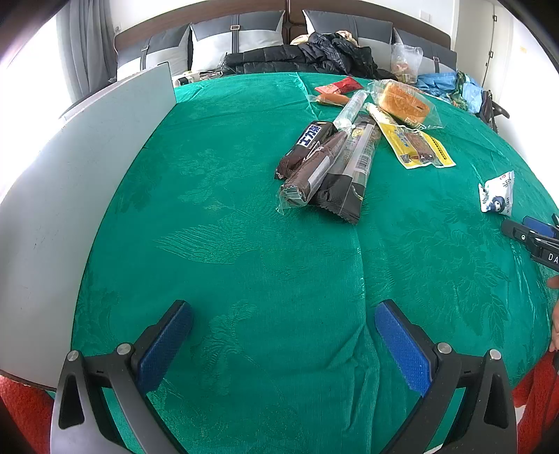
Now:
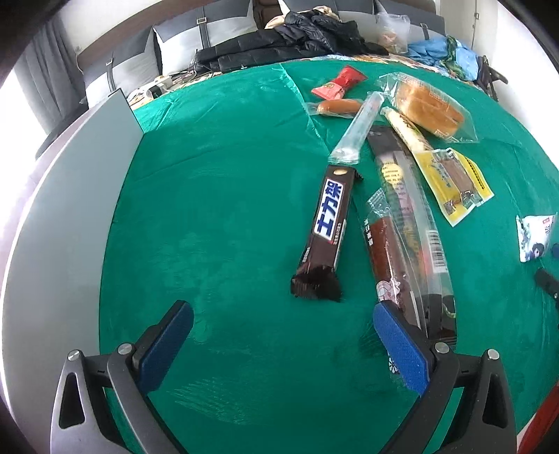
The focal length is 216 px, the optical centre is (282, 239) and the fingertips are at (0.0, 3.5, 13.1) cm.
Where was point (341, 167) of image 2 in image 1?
[323, 121]
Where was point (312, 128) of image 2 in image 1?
[310, 109]
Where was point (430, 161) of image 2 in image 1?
[393, 129]
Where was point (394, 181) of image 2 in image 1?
[356, 134]
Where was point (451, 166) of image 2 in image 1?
[413, 137]
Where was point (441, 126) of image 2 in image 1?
[410, 115]
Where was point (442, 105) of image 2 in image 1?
[410, 97]
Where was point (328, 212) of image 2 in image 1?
[308, 136]
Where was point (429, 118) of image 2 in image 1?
[400, 109]
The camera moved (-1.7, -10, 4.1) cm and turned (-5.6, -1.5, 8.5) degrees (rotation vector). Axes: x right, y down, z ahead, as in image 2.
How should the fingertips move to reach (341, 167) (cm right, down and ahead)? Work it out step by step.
Same point in image 1: (323, 121)
Lens distortion: too large to triangulate
Depth ≈ 15.6 cm
Right of the camera ≈ 4.6 cm
Down from the camera ≈ -5.6 cm
From the fingertips = (right, down, depth) − fingertips = (4.6, -5.6, 15.6) − (0.0, 3.5, 13.1) = (4.6, -9.1, 2.5) cm
If I closed now, would that point be between the fingertips? no
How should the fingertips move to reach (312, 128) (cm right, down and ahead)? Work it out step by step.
Same point in image 1: (310, 109)
Lens distortion: too large to triangulate
Depth ≈ 21.4 cm
Right of the camera ≈ 3.4 cm
Down from the camera ≈ -12.3 cm
From the fingertips = (right, down, depth) − fingertips = (3.4, -12.3, 21.4) − (0.0, 3.5, 13.1) = (3.4, -15.8, 8.3) cm
If I closed now, would that point be between the fingertips? no
